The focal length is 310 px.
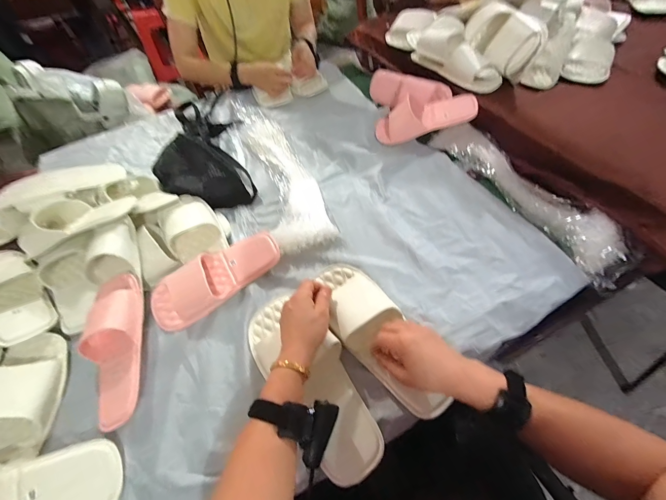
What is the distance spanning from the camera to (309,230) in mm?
587

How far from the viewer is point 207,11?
0.908m

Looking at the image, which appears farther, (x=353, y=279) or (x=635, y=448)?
(x=353, y=279)

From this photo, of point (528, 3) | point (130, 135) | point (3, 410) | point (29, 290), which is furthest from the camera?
point (130, 135)

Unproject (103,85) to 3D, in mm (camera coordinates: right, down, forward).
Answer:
(-719, -516, 971)

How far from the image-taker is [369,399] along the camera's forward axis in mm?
452

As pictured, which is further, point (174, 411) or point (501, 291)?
point (501, 291)

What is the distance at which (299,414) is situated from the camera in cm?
34.8

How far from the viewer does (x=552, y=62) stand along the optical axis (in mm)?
711

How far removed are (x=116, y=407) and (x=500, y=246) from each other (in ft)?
2.242

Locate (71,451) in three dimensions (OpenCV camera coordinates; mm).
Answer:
(-348, 268, 412)

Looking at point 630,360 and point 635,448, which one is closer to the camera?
point 635,448

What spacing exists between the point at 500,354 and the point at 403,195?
0.808m

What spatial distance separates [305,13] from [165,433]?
1190mm

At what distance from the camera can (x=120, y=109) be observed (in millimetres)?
1013

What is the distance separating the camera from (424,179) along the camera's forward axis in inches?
26.70

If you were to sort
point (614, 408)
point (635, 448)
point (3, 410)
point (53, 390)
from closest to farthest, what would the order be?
point (635, 448), point (3, 410), point (53, 390), point (614, 408)

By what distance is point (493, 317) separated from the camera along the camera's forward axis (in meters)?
0.492

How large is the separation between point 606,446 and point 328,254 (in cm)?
43.9

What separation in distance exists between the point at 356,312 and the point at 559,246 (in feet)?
1.314

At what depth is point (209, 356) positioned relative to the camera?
1.616 ft

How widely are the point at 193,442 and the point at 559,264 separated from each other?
2.150ft

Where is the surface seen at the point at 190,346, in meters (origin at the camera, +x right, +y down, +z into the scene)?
(-0.231, 0.157, 0.502)
